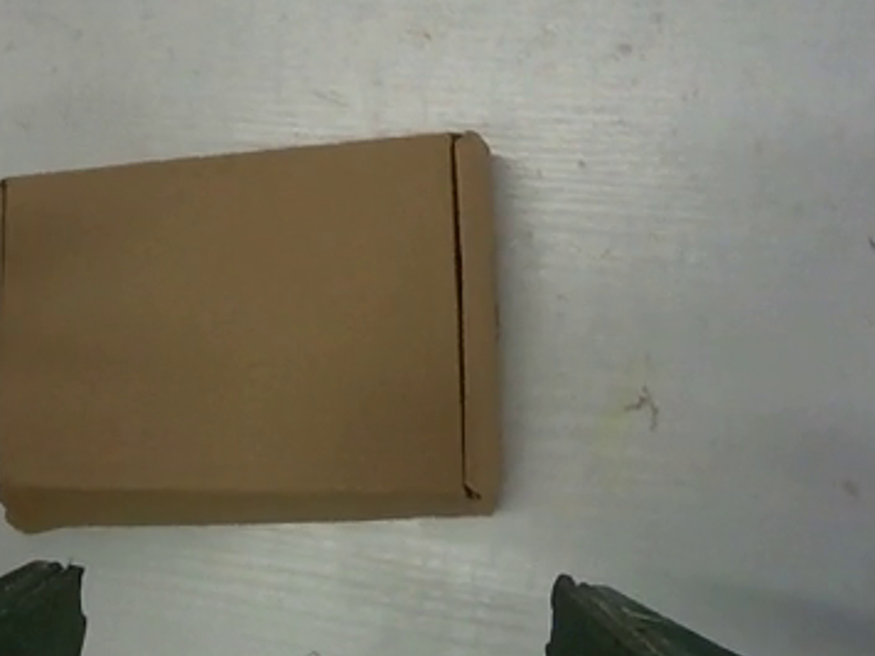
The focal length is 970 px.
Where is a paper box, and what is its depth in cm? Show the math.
Position in the image: (239, 330)
Opposite edges: (236, 156), (251, 522)
Apparent size = √((251 - 236)² + (522 - 156)²) = 366 px
Actual size ≈ 8.7 cm
Distance from the camera = focal length × actual size / apparent size = 970 × 8.7 / 366 = 23.1 cm
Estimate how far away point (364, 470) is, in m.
0.21
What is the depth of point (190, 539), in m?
0.26
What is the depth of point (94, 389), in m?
0.24
